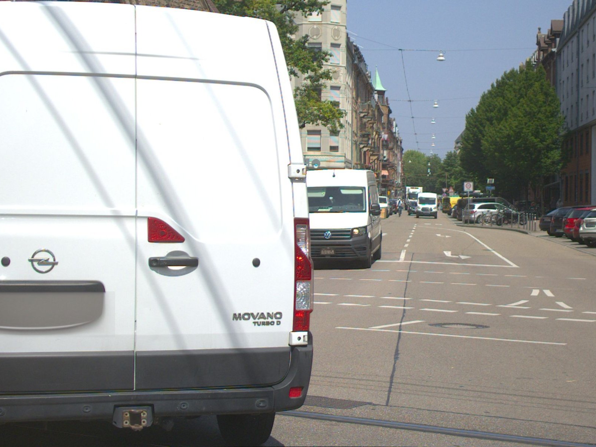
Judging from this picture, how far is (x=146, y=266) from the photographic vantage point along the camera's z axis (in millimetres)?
6398

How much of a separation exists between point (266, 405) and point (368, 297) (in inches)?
568

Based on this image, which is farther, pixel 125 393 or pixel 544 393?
pixel 544 393

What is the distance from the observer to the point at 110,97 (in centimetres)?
639

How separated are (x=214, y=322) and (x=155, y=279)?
38 cm

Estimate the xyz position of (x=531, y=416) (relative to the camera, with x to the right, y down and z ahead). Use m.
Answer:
(1.66, 1.36, 9.07)

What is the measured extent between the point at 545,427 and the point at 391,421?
3.45 ft

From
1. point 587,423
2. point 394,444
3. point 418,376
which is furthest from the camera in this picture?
point 418,376

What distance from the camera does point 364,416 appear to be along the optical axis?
29.3 ft

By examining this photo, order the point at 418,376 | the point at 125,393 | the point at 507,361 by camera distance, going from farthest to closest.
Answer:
1. the point at 507,361
2. the point at 418,376
3. the point at 125,393

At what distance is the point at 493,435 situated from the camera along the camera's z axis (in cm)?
833

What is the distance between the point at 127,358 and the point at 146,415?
30 centimetres

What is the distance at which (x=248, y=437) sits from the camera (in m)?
7.14

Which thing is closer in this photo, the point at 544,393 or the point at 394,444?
the point at 394,444

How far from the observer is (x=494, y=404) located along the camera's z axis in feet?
31.5

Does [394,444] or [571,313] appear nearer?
[394,444]

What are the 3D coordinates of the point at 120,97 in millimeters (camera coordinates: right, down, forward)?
(-892, -628, 6411)

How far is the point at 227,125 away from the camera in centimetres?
662

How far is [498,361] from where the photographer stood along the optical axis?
12.5 m

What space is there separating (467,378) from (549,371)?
44.3 inches

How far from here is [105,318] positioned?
6361 mm

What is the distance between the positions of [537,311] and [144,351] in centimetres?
1356

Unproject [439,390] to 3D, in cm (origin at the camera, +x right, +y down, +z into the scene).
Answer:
(114, 133, 1028)
